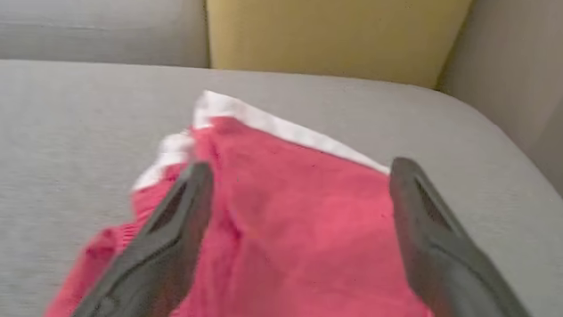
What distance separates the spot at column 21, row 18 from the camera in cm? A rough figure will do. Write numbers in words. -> fifty centimetres
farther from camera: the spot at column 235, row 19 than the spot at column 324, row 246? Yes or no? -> yes
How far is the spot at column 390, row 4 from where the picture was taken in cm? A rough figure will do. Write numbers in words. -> forty-nine centimetres
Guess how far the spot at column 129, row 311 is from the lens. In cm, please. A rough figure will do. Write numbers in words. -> seven centimetres
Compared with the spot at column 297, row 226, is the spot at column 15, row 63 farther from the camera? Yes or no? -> yes
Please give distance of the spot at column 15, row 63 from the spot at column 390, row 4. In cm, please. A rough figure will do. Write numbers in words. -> thirty-eight centimetres
